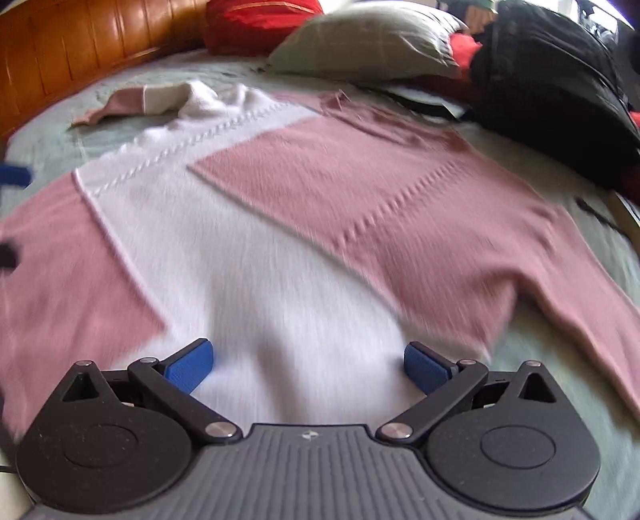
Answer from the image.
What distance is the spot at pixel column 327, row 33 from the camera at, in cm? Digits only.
50.1
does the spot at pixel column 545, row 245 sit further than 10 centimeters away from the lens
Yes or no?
Yes.
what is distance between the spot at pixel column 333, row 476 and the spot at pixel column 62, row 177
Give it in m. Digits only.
0.416
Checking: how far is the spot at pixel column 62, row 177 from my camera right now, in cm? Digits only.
26.2
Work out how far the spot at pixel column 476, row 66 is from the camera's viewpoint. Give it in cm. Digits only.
35.6
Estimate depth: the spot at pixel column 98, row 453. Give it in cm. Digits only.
4.0
